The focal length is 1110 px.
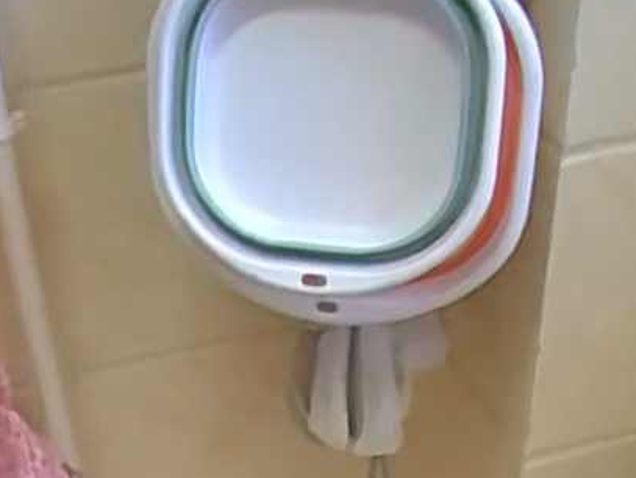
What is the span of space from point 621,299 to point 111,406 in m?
0.506

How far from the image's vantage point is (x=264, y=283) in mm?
759

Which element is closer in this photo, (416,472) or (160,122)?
(160,122)

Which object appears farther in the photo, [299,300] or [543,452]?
[543,452]

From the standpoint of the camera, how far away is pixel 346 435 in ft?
3.028

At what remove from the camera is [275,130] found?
30.28 inches

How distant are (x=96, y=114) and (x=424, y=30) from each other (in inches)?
12.06

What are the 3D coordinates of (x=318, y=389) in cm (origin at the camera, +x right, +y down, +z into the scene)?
(0.0, 12.1, 88.3)

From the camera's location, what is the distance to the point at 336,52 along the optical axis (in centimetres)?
75.2

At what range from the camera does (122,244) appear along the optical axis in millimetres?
987

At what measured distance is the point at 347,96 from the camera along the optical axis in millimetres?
776

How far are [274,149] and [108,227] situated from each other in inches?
9.99

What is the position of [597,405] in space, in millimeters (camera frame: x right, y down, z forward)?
(235, 140, 929)

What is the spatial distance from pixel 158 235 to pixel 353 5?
34.7 centimetres

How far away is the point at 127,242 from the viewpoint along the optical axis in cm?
98.8

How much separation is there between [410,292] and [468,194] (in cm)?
11.5

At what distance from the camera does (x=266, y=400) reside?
112.2 cm

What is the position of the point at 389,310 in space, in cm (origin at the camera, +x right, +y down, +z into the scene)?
(5.2, 5.2, 80.9)

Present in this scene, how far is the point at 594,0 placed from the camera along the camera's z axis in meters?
0.696

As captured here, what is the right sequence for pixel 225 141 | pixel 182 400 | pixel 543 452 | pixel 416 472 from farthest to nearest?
pixel 416 472 > pixel 182 400 > pixel 543 452 > pixel 225 141

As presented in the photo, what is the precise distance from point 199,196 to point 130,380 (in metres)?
0.393

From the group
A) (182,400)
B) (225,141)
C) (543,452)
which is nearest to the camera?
(225,141)

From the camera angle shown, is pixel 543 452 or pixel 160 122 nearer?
pixel 160 122
